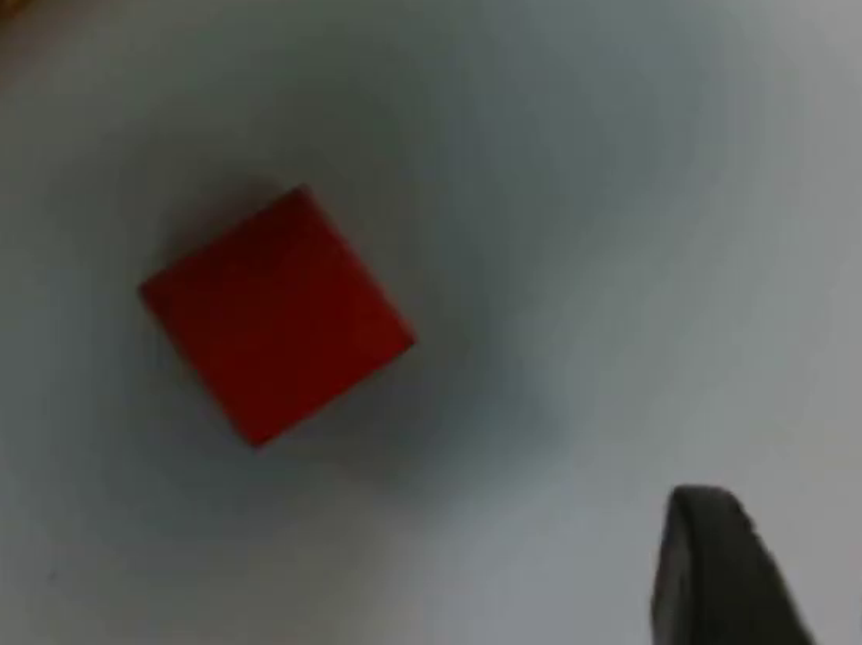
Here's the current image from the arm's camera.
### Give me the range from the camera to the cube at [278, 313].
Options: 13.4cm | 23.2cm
23.2cm

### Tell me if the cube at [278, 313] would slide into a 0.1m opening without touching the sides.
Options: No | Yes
Yes

